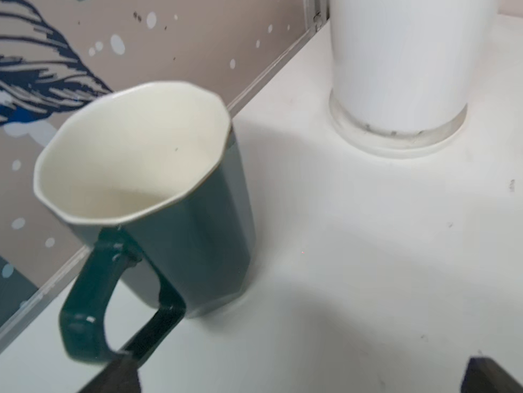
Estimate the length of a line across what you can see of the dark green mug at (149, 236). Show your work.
Real size ≈ 11.4 cm
Edge pixels: (122, 91), (167, 333)
Size in the image = √((167 − 122)² + (333 − 91)²) = 246 px
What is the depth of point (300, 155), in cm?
30.0
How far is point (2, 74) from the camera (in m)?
0.229
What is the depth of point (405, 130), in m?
0.268
